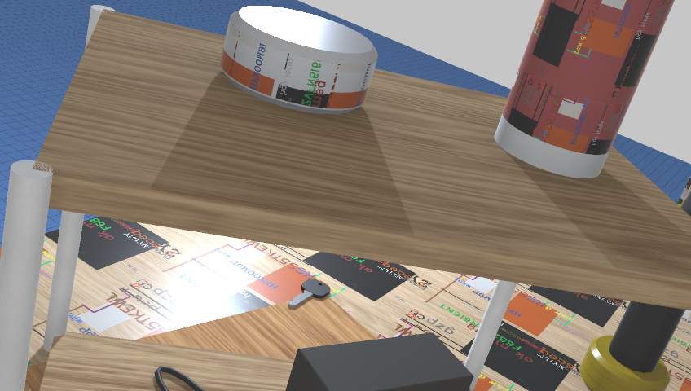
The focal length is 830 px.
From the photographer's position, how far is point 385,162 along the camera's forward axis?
15.99 inches

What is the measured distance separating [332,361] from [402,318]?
0.776 ft

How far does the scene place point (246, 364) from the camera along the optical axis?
63.7 centimetres

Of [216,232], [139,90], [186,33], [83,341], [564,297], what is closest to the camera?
[216,232]

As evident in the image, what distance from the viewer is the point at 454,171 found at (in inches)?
16.55

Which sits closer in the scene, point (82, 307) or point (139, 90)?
point (139, 90)

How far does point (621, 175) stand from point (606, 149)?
0.107 feet

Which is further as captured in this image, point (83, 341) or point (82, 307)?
point (82, 307)

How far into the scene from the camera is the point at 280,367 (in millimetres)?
645

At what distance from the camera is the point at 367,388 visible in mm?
545

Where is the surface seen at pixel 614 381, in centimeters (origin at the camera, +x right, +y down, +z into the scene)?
(24.1, 16.7, 74.0)

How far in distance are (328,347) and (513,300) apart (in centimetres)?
36.1

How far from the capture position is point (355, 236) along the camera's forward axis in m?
0.337

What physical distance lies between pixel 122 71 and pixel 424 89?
206mm

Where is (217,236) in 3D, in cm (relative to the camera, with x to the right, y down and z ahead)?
(-13.0, 4.2, 83.6)

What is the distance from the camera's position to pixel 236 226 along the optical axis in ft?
1.074

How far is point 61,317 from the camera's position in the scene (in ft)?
1.973

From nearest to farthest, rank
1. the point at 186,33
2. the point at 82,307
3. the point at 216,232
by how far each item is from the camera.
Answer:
the point at 216,232
the point at 186,33
the point at 82,307

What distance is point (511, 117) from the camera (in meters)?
0.470

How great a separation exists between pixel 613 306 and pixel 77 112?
0.728m

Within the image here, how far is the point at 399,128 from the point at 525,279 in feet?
0.436

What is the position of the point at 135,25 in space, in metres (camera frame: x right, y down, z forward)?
(-0.127, -0.103, 0.501)
